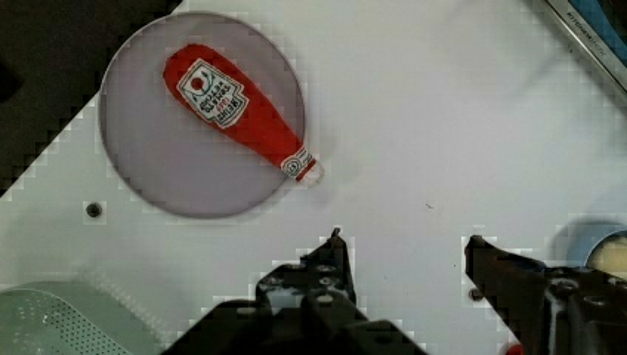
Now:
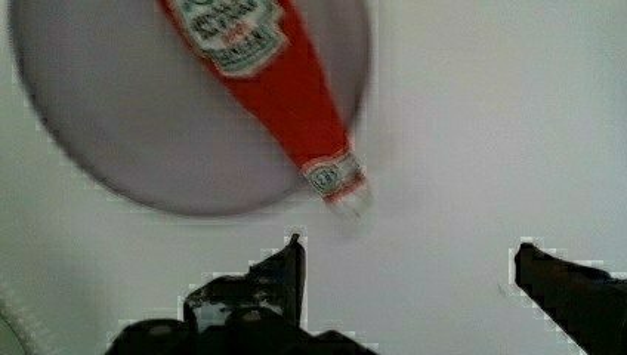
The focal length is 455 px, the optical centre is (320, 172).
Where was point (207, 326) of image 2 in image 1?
on the gripper
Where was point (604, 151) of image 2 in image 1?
[494, 121]
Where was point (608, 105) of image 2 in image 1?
[491, 95]
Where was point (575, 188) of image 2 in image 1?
[483, 146]
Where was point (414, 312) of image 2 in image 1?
[415, 237]
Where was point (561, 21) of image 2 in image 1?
[455, 52]
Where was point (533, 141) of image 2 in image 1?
[455, 126]
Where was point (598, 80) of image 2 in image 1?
[483, 82]
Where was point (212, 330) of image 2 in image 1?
on the gripper
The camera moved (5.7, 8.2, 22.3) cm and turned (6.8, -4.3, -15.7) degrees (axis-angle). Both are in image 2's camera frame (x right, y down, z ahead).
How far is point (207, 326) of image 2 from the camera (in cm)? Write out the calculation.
Match in image 1: it moves with the camera, so can't triangulate
Depth ≈ 10.6 cm
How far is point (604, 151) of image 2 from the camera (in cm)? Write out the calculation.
Match in image 1: (494, 121)
Lens distortion: small
Corrected for the turn = (494, 121) rotated by (-6.8, 4.3, 15.7) degrees = (534, 229)
Disparity in y = 229 - 151 = 78 px
Pixels from centre = 229 - 172 = 57 px
Depth = (focal length × move down - pixels from centre × move ahead) / disparity = (455 × 8.2 - 57 × 22.3) / 78 = (3731 - 1271.1) / 78 = 2459.9 / 78 = 31.5 cm
